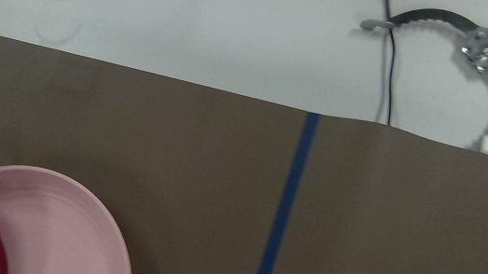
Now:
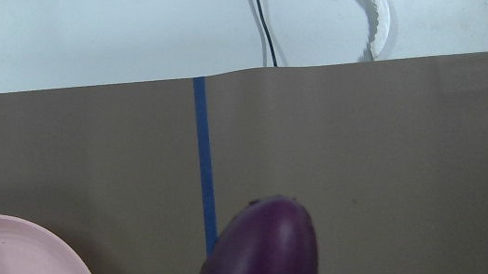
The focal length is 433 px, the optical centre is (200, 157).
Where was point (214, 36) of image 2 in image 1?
[331, 80]
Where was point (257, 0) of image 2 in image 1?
[392, 60]
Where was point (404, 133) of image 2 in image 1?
out of view
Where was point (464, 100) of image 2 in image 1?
out of view
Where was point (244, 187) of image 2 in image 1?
[319, 241]
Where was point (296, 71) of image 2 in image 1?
[417, 139]
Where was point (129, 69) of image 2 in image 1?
[234, 84]
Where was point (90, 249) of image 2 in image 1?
[135, 243]
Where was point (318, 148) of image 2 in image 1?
[417, 230]
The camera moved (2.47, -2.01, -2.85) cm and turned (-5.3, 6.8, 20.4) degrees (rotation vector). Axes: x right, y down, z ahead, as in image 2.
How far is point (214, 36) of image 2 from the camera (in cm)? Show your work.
In image 1: (331, 80)
Lens distortion: small
Corrected for the turn = (331, 80) rotated by (5.3, -6.8, -20.4) degrees = (238, 9)
Disparity in y = 9 - 36 = -27 px
Pixels from centre = 9 - 157 = -148 px
Depth = (focal length · move down - pixels from centre · move ahead) / disparity = (433 · (-2.01) - (-148) · (-2.85)) / (-27) = (-870.33 - 421.8) / (-27) = -1292.13 / (-27) = 47.9 cm
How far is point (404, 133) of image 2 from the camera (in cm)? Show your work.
In image 1: out of view, so can't triangulate
Depth by eye ≈ 35.6 cm
